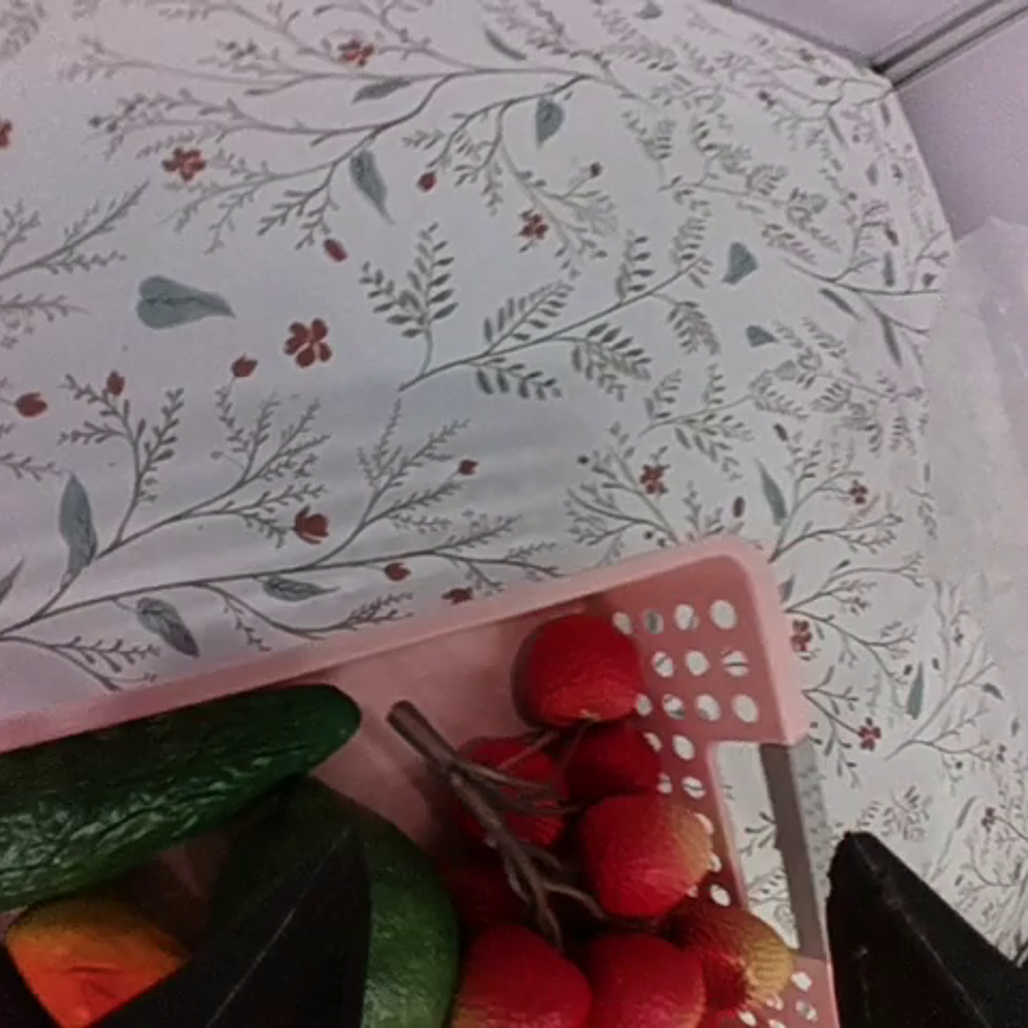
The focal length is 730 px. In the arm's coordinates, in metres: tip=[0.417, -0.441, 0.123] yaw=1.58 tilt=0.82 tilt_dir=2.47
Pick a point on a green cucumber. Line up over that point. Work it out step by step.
Green cucumber: at (50, 819)
Where the gripper would land: (350, 734)
Error right in the picture ≈ -0.086 m
Error up in the picture ≈ -0.014 m
Picture right, in the arm's axes = (cos(yaw), sin(yaw)) = (cos(1.58), sin(1.58)) = (-0.009, 1.000)
Picture up, in the arm's axes = (-sin(yaw), cos(yaw)) = (-1.000, -0.009)
Move = error right · picture right + error up · picture up = -0.086 · (-0.009, 1.000) + (-0.014) · (-1.000, -0.009) = (0.015, -0.086) m
New position = tip + move = (0.417, -0.441) + (0.015, -0.086) = (0.432, -0.527) m
Length of the move = √(0.015² + (-0.086)²) = 0.087 m
Lined up to begin with (within 0.02 m)? 0.087 ≥ 0.02, so no
